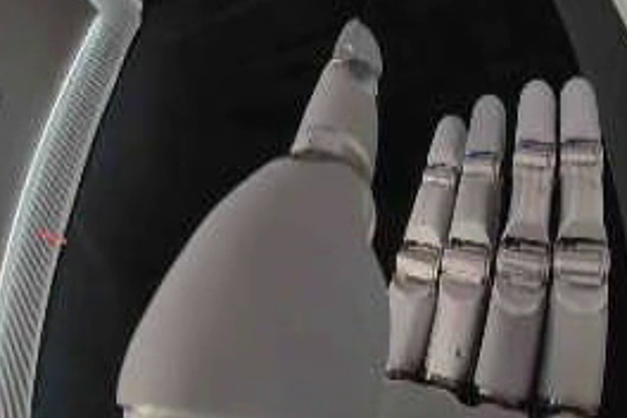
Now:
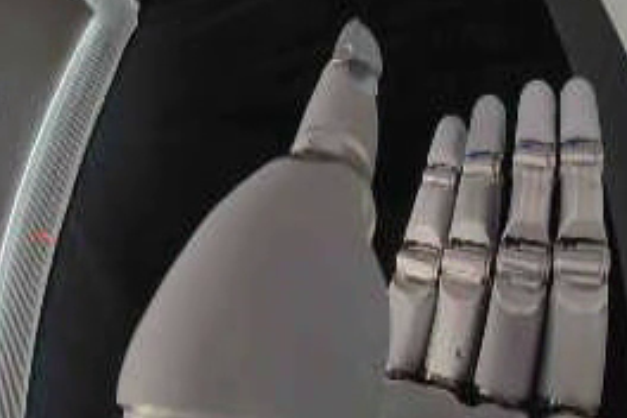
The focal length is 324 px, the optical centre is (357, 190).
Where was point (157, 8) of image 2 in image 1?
[160, 7]
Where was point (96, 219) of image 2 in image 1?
[98, 219]
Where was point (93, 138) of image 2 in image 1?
[96, 138]
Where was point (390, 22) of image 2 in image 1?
[391, 20]
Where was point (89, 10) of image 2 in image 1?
[92, 9]
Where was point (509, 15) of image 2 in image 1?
[513, 11]
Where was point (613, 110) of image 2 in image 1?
[621, 103]
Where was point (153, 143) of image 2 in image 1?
[155, 142]
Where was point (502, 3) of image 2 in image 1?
out of view
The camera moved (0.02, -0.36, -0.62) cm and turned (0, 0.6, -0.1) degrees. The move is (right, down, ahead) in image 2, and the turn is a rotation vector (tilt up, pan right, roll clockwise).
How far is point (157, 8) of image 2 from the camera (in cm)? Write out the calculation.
Same point in image 1: (160, 7)
Lens distortion: too large to triangulate
Estimated depth ≈ 143.8 cm
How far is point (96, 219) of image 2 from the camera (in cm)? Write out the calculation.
Same point in image 1: (98, 219)
Lens distortion: too large to triangulate
Estimated depth ≈ 100.4 cm
